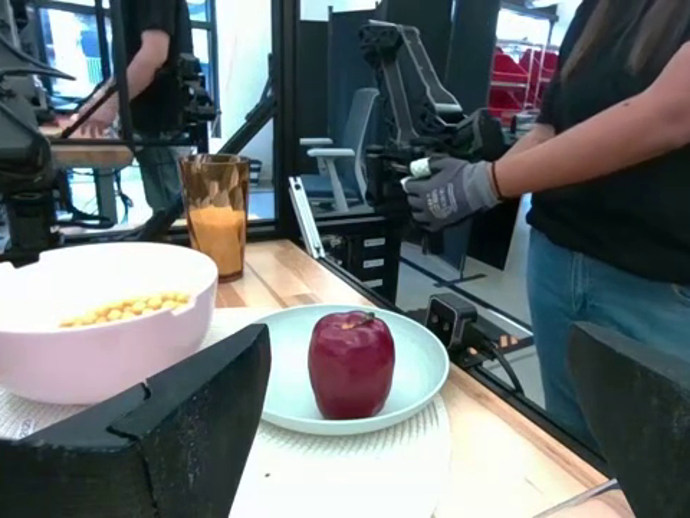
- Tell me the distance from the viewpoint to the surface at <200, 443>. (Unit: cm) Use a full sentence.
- Relative to the camera, the surface at <200, 443> sits at a depth of 7.5 centimetres.
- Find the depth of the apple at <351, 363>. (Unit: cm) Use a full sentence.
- The distance between the lens and the apple at <351, 363> is 32.5 centimetres.
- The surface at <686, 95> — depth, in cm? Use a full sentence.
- The surface at <686, 95> appears at a camera distance of 44.1 centimetres.
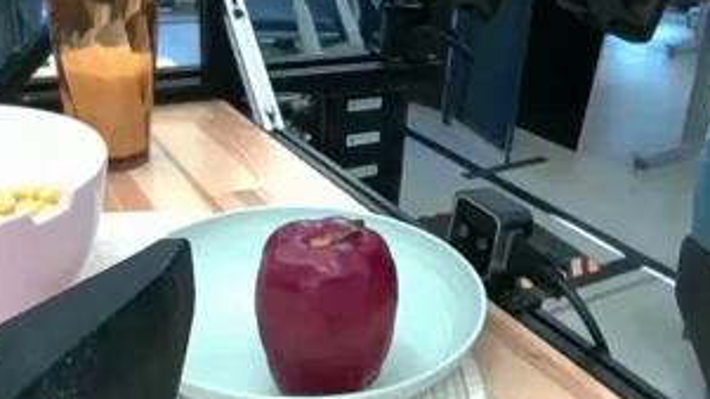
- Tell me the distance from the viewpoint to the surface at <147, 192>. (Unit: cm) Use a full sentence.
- Relative to the camera, the surface at <147, 192> sits at a depth of 59.7 centimetres.
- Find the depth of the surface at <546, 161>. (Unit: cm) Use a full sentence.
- The distance between the lens and the surface at <546, 161> is 339.9 centimetres.
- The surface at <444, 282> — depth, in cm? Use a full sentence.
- The surface at <444, 282> appears at a camera distance of 44.7 centimetres.
